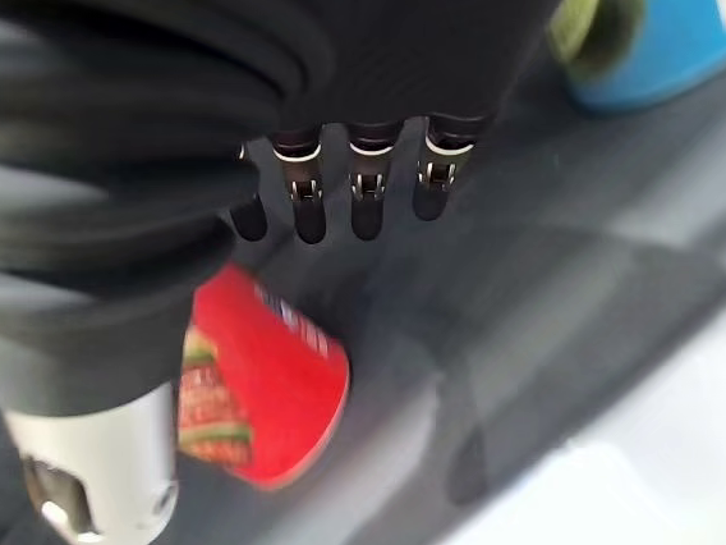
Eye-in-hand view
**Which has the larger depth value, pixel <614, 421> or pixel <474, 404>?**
pixel <474, 404>

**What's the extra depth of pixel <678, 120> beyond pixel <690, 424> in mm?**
56

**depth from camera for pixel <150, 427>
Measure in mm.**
62

